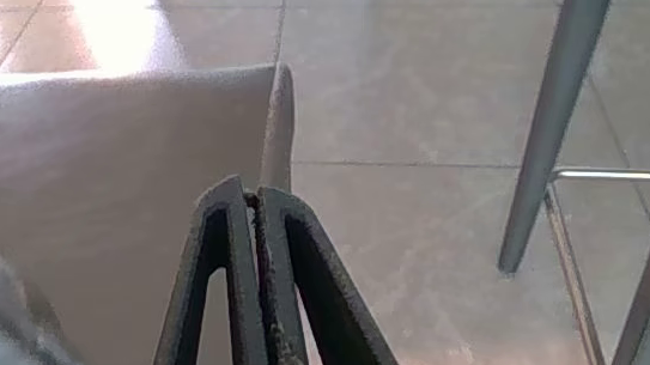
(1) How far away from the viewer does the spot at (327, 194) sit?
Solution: 51.0 inches
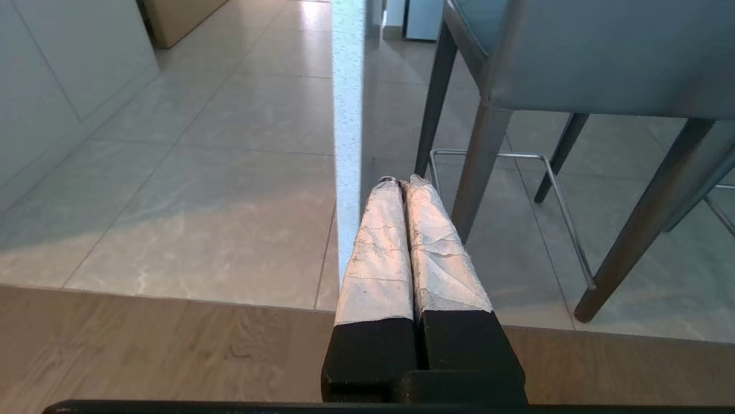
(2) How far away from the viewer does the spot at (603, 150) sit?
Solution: 56.6 inches
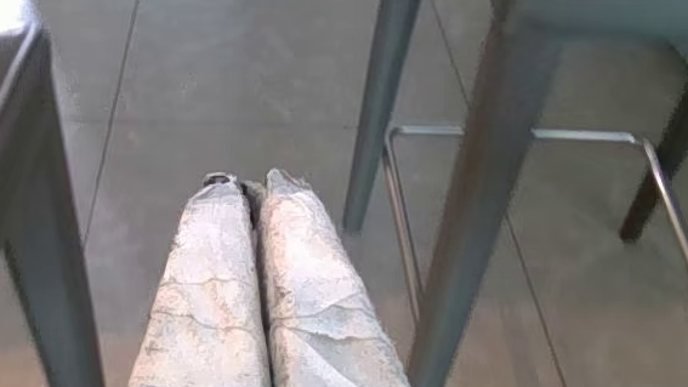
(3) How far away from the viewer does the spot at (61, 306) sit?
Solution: 19.8 inches
